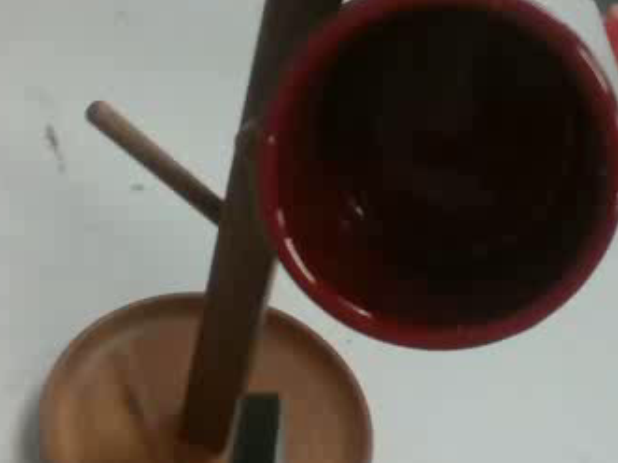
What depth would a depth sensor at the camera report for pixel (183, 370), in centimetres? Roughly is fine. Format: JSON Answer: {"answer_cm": 53}
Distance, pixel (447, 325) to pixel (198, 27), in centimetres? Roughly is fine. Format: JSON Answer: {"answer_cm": 50}
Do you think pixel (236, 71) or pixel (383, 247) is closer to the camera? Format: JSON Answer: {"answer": "pixel (383, 247)"}
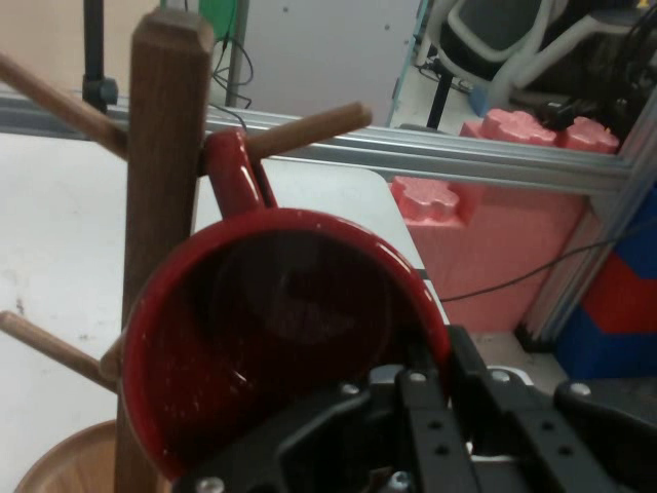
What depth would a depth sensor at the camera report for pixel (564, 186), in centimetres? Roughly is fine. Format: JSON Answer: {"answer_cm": 113}
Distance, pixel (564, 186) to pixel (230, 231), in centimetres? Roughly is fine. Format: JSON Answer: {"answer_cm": 107}
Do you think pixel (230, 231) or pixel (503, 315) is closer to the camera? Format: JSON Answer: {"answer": "pixel (230, 231)"}
